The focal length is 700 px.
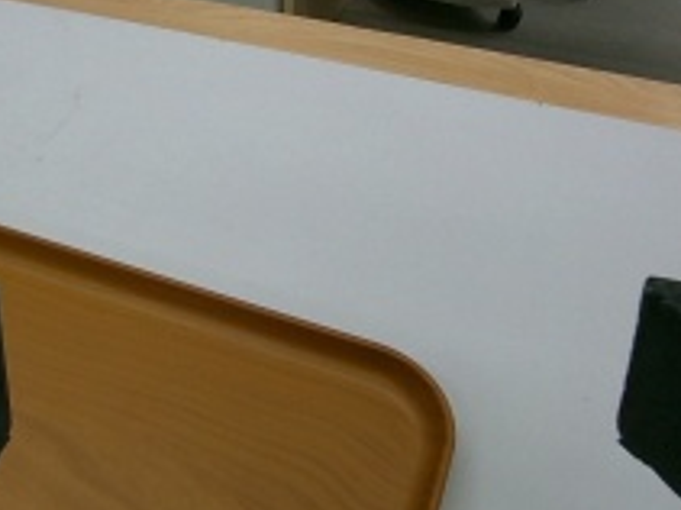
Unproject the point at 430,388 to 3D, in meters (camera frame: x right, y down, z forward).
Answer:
(0.030, 0.046, 0.245)

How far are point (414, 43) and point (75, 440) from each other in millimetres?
373

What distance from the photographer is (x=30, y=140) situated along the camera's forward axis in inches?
14.04

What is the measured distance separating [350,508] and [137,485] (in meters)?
0.068

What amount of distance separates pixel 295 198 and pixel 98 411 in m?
0.143

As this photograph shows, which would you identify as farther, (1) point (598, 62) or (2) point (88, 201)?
(1) point (598, 62)

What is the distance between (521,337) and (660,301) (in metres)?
0.191

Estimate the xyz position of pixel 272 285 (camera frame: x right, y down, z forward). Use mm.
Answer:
(-29, 13, 292)

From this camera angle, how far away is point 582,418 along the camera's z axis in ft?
0.840

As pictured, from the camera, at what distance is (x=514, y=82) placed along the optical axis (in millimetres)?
470

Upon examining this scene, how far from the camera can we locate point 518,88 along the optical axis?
0.463 metres

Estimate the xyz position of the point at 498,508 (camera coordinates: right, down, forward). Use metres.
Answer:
(0.049, 0.080, 0.228)

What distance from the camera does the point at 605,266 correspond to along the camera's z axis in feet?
1.041

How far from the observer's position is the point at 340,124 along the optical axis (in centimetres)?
38.6

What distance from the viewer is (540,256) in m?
0.318

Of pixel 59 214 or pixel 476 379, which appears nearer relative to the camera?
pixel 476 379

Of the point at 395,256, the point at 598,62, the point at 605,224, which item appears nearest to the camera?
the point at 395,256

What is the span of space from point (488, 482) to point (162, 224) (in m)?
0.176

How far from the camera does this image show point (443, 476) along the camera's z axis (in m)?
0.220

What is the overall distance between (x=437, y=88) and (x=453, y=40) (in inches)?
54.08

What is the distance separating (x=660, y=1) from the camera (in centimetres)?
193.4

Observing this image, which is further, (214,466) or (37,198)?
(37,198)

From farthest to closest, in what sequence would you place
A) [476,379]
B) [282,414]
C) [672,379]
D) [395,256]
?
[395,256]
[476,379]
[282,414]
[672,379]
